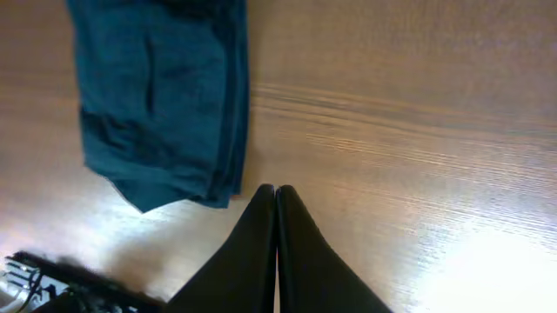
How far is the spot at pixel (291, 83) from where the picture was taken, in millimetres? 321 millimetres.
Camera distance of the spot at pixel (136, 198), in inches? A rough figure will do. 15 inches.
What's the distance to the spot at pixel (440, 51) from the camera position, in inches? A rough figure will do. 11 inches.
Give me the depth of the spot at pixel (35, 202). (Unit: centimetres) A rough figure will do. 51 centimetres.
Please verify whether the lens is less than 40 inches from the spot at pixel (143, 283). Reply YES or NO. YES.
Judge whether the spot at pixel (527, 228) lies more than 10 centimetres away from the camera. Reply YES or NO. YES.
